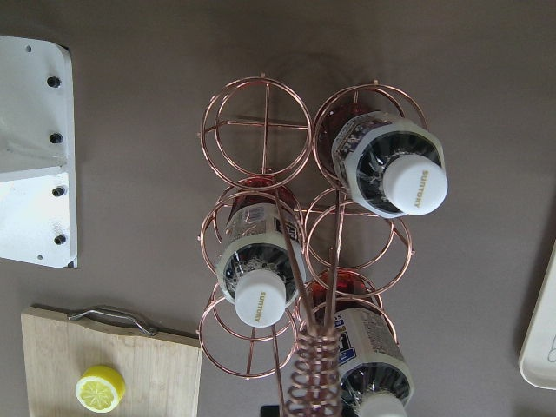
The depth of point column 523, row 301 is 451 millimeters.
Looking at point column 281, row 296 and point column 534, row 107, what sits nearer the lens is point column 281, row 296.
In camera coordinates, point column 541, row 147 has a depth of 400 millimeters.
